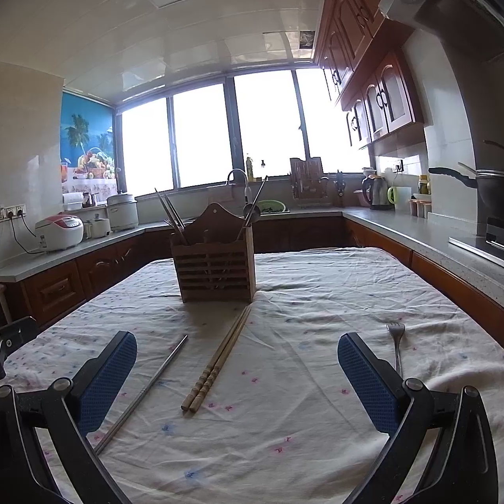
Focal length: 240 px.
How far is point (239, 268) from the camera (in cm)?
43.6
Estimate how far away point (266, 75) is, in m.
1.893
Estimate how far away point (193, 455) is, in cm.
15.2
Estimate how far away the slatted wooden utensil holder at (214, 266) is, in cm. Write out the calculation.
Real size ≈ 19.1 cm
Edge pixels: (210, 204), (214, 300)
Size in the image = √((214 - 210)² + (300 - 204)²) = 96 px
Distance = focal length × real size / size in the image = 240 × 19.1 / 96 = 47.8 cm
